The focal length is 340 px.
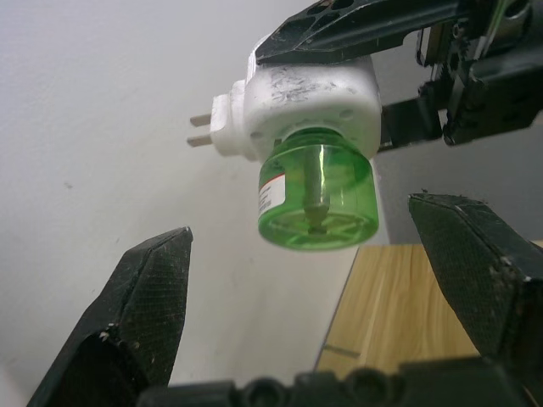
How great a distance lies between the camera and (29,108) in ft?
0.552

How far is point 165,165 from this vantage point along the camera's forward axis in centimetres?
24.3

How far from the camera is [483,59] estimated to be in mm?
103

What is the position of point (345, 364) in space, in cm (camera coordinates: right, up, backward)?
(7.6, -17.3, -35.9)

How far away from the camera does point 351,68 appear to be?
0.102 metres

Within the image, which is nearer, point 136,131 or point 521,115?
point 521,115

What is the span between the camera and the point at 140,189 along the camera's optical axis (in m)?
0.223

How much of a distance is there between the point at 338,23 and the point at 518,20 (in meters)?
0.051

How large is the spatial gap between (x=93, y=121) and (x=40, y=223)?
2.68 inches

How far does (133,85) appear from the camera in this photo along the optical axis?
0.226 meters

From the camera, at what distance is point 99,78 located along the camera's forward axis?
0.204 metres

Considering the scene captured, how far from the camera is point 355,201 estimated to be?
100 millimetres

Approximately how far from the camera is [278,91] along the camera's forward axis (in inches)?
4.07

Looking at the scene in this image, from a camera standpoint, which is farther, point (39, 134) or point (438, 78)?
point (39, 134)

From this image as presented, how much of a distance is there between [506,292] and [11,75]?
21.7cm

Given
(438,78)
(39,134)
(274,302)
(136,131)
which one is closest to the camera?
(438,78)

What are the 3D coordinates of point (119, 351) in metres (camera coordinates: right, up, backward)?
(-0.029, -0.027, -0.061)

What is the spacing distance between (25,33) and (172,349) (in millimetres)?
186

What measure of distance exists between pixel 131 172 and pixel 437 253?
19.2 centimetres

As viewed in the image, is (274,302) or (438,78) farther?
(274,302)

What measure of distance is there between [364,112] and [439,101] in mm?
57

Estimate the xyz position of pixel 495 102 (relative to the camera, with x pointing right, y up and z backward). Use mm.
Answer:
(73, 34, -110)

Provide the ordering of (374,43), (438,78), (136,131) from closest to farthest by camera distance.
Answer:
1. (374,43)
2. (438,78)
3. (136,131)
